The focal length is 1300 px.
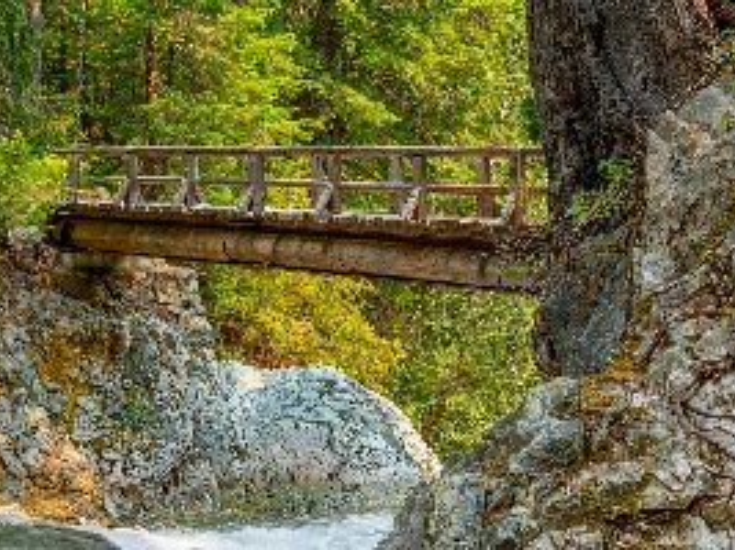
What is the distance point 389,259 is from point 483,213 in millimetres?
1182

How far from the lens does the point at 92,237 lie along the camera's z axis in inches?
671

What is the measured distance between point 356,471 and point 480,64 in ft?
32.0

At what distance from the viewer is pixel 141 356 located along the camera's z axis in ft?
56.8

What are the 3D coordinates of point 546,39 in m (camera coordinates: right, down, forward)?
(1.01, -1.33, 7.31)

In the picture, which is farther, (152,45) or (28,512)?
(152,45)

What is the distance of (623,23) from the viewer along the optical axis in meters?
6.92

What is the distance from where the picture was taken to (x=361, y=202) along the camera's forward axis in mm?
23949

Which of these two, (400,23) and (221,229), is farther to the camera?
(400,23)

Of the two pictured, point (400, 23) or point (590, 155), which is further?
point (400, 23)

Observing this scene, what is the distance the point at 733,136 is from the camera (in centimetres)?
580

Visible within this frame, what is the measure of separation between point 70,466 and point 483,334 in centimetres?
1000

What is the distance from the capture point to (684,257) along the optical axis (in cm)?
540

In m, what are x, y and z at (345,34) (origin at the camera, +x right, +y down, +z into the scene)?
(-0.41, -4.56, 24.57)

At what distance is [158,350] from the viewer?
17534 mm

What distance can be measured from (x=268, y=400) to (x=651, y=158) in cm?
1238

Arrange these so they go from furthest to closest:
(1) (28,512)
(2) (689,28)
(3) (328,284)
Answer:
(3) (328,284) > (1) (28,512) > (2) (689,28)

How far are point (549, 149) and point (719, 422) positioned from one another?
3.51m

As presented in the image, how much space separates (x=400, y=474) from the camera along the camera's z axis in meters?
17.2

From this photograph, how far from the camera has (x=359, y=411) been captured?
58.4 feet

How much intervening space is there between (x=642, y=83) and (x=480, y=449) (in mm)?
2859

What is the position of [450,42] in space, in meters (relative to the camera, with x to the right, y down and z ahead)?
(1.54, -4.33, 24.08)

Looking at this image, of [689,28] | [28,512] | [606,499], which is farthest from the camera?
[28,512]
